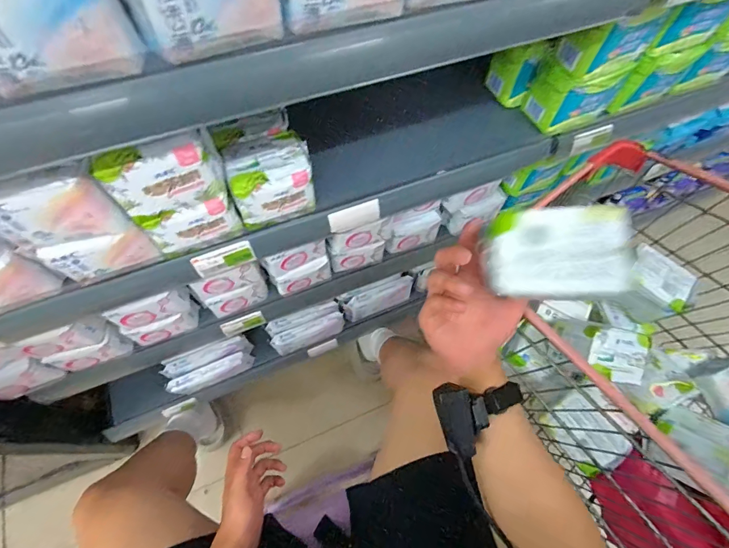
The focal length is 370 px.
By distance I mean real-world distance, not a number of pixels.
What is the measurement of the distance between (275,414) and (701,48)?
3.838ft

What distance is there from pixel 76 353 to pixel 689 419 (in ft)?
3.19

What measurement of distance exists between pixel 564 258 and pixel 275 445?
0.49 m

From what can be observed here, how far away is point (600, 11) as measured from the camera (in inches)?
15.86

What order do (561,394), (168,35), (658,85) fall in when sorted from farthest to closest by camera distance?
(658,85), (561,394), (168,35)

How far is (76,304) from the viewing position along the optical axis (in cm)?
50.2

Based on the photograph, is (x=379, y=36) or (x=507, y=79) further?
(x=507, y=79)

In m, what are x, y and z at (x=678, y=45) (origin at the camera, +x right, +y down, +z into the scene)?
(0.464, -0.337, 0.549)

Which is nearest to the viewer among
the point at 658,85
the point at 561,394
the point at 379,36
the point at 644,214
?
the point at 379,36

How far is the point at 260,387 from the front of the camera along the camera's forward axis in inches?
41.48

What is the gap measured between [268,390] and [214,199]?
74.4cm

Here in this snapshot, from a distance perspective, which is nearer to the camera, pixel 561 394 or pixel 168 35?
pixel 168 35

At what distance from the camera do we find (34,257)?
41.7cm

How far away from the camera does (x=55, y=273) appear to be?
0.46 m

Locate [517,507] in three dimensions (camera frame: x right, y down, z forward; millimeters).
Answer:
(151, 231, 368)

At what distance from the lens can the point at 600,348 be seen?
0.54 meters

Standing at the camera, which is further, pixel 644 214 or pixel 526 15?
pixel 644 214

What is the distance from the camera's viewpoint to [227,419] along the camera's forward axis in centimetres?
101.0

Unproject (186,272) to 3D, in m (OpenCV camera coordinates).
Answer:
(-0.255, -0.002, 0.532)

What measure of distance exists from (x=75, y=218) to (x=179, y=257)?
0.13 meters

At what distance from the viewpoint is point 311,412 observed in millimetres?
1056

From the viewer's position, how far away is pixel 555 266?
32.0 centimetres

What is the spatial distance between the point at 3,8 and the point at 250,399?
3.178 feet
